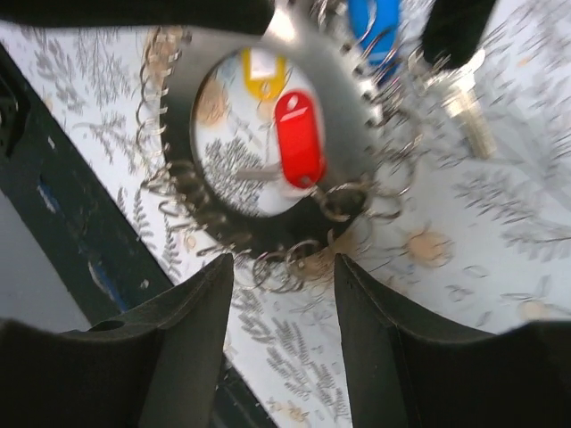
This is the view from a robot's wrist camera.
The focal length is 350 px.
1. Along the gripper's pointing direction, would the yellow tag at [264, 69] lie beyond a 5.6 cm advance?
yes
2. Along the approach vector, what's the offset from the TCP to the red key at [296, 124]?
0.064 m
